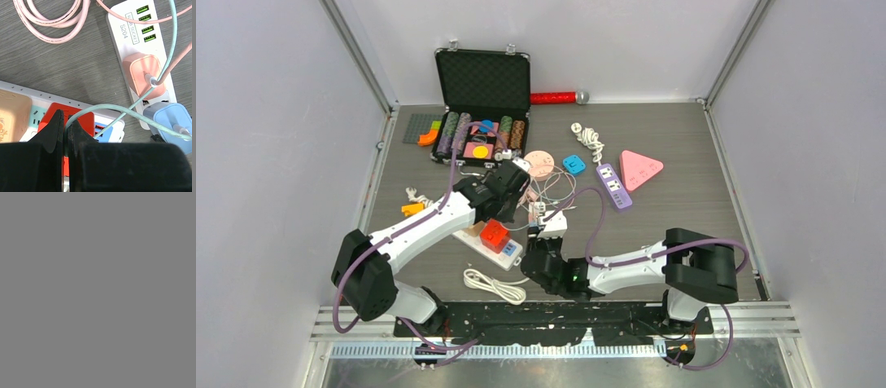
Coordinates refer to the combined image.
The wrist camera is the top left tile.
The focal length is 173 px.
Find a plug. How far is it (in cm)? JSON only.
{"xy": [173, 124], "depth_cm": 14.1}
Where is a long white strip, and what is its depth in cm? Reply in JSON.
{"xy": [1, 85], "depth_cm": 24.1}
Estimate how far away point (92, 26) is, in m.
0.223
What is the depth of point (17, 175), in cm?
3.0
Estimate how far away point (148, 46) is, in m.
0.194
